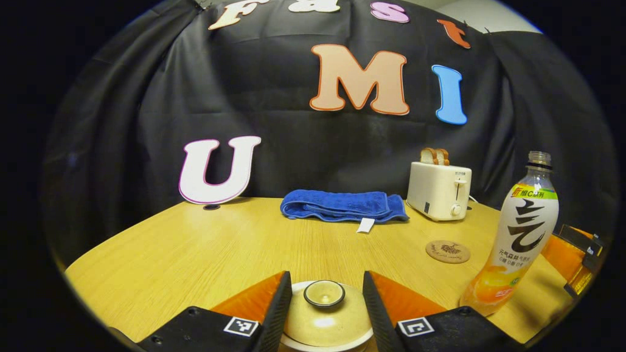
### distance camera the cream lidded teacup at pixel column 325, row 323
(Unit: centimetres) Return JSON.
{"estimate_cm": 8.3}

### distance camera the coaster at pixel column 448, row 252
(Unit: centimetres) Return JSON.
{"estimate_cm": 24.9}

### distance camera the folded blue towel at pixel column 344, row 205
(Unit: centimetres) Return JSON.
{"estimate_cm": 49.3}

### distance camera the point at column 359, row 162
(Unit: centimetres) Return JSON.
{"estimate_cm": 65.0}

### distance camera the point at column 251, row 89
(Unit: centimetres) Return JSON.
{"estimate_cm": 62.8}

